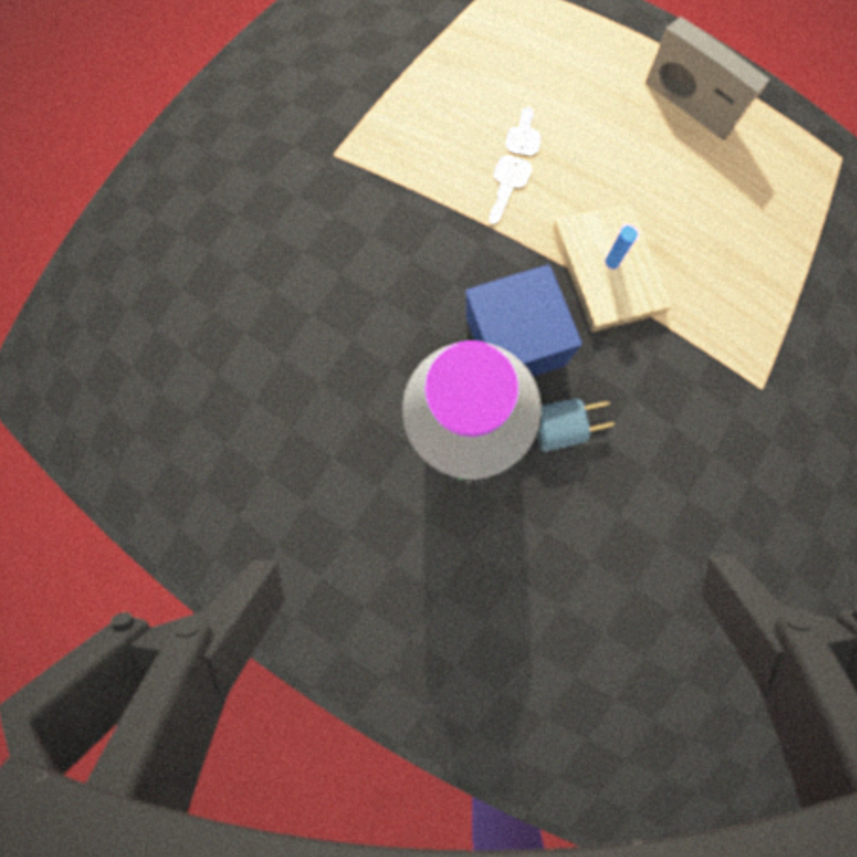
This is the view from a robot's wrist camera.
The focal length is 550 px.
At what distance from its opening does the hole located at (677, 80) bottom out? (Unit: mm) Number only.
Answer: 15
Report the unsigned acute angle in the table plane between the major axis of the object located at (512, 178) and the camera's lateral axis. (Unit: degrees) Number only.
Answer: 69
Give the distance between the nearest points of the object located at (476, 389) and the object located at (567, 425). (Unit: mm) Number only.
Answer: 10
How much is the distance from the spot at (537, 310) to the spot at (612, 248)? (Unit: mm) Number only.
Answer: 68
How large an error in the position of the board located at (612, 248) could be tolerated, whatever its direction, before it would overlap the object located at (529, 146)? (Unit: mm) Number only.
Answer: 60
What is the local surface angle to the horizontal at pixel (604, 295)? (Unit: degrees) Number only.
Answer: 0
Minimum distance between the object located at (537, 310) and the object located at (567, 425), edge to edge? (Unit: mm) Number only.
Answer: 20
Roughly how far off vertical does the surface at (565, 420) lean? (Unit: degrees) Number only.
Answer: 89
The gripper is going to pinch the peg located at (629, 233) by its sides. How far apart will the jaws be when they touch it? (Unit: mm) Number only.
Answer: 11
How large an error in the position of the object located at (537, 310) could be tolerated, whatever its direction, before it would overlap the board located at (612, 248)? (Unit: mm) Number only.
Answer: 23
